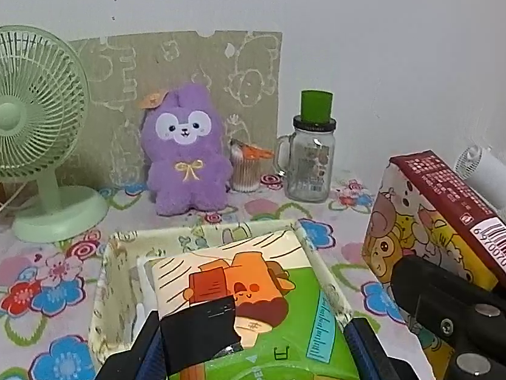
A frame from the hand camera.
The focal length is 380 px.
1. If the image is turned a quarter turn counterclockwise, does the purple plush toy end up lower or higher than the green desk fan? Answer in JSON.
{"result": "higher"}
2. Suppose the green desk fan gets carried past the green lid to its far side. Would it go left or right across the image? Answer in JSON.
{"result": "right"}
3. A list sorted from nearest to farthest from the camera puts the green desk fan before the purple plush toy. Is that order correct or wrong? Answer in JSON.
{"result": "correct"}
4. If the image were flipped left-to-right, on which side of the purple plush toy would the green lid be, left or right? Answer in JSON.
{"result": "left"}
